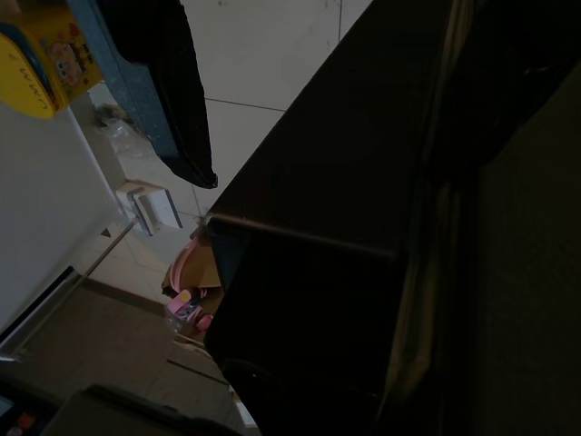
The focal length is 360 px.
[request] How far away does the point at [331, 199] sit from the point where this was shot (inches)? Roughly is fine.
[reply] 3 inches
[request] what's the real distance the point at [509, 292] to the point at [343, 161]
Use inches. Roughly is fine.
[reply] 2 inches
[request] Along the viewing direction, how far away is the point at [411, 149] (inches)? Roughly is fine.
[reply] 3 inches
